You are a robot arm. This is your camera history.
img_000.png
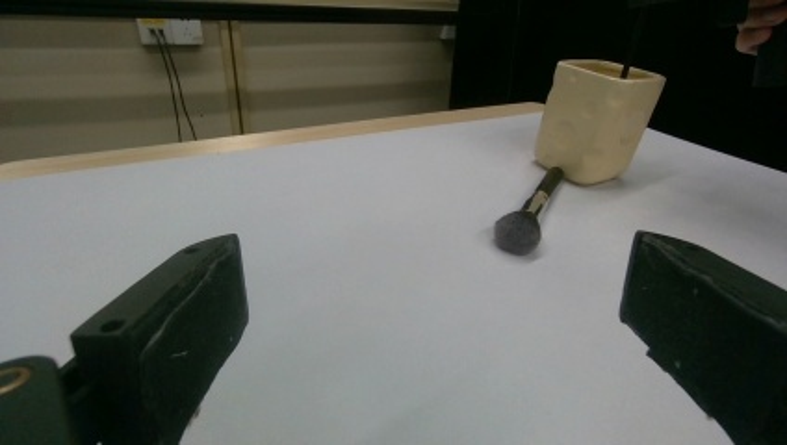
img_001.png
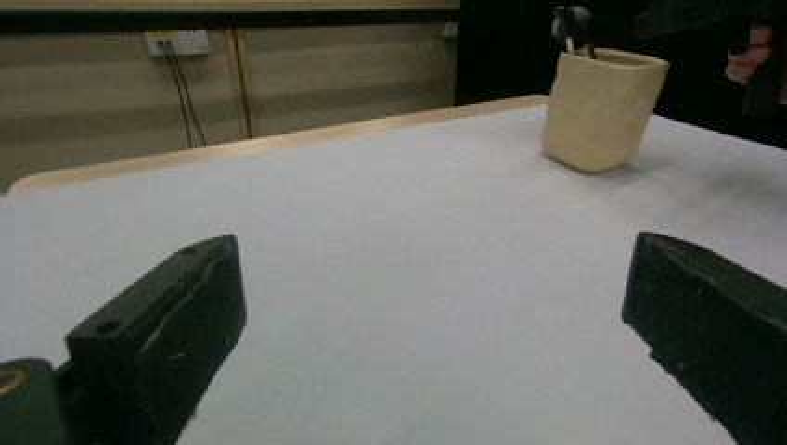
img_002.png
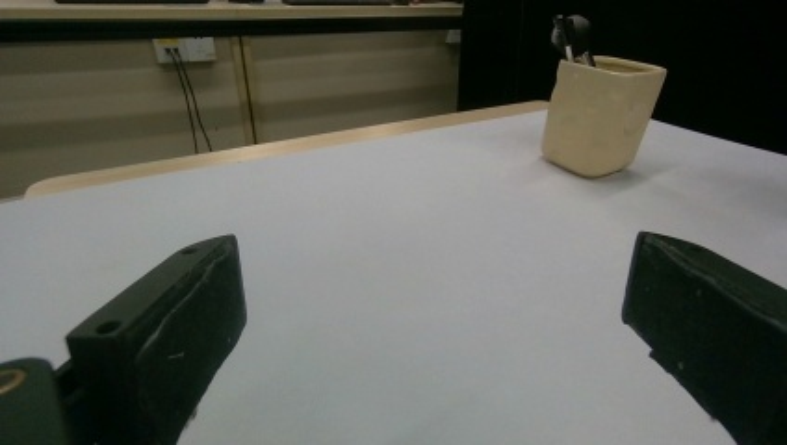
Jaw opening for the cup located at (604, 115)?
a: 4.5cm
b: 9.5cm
b
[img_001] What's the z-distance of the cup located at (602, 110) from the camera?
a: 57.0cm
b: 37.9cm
b
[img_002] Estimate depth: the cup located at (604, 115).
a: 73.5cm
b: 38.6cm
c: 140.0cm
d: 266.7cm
b
